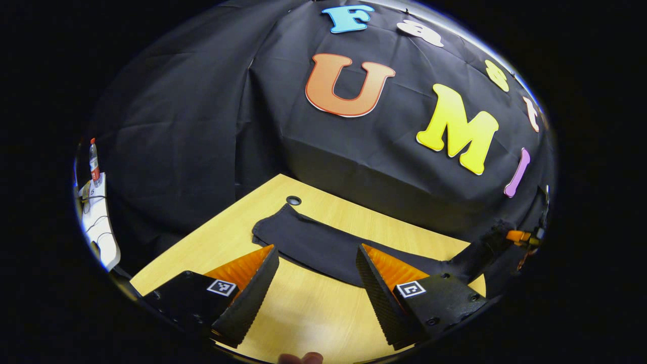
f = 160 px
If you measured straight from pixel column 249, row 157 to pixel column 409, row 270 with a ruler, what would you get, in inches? 30.3 in
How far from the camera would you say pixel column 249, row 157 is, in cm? 70.5 cm
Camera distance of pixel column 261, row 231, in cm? 35.9 cm
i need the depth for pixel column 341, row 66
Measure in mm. 449 mm
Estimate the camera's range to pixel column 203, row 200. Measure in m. 0.633 m
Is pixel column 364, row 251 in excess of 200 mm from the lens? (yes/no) no
